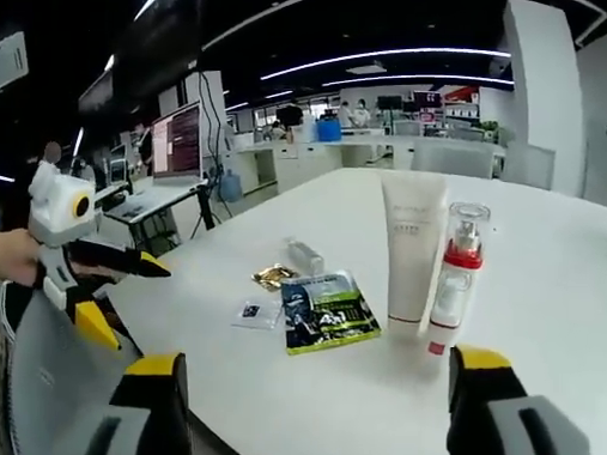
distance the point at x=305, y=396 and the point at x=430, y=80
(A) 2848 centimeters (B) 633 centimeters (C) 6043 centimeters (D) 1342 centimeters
(B)
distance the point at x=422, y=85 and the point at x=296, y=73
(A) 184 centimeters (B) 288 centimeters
(B)
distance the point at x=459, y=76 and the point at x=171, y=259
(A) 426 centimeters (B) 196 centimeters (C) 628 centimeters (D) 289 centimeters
(C)
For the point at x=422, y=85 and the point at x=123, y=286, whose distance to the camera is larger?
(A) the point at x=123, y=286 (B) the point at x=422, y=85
(B)
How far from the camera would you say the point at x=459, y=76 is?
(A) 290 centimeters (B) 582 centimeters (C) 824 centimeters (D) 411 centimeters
(D)
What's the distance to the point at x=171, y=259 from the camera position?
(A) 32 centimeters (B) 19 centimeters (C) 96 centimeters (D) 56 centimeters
(D)
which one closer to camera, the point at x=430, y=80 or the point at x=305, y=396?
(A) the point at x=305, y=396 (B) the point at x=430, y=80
(A)
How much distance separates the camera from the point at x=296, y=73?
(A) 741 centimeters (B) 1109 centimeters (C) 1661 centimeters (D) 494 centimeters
(D)
